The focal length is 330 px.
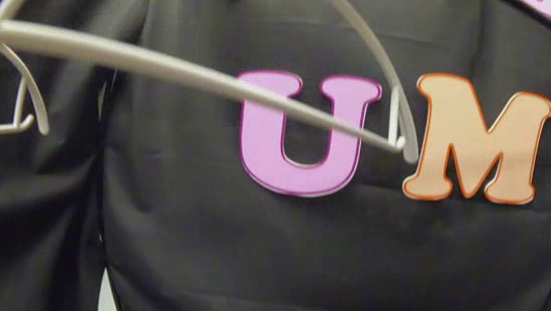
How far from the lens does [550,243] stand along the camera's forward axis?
53.7 centimetres

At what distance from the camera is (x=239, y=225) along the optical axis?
2.462 ft

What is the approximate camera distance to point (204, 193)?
769 mm

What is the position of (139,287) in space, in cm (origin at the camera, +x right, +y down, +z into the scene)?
(-43.0, 41.0, 83.3)

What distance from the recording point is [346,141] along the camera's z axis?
68.0 cm

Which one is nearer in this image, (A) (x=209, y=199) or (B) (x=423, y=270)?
(B) (x=423, y=270)

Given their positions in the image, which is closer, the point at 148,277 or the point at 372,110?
the point at 372,110

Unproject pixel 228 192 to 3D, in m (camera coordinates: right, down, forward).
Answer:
(-0.111, 0.096, 0.755)

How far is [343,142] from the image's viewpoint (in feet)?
2.240

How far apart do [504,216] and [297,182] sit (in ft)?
1.599

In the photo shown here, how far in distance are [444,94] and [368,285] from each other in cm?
51.5

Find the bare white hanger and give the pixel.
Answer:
[163,66]

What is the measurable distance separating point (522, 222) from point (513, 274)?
0.153 meters

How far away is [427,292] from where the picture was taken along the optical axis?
0.638 meters

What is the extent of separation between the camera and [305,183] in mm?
709

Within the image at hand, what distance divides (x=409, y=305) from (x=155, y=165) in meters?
0.743

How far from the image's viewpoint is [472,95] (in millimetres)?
567

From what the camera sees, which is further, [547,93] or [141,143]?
[141,143]
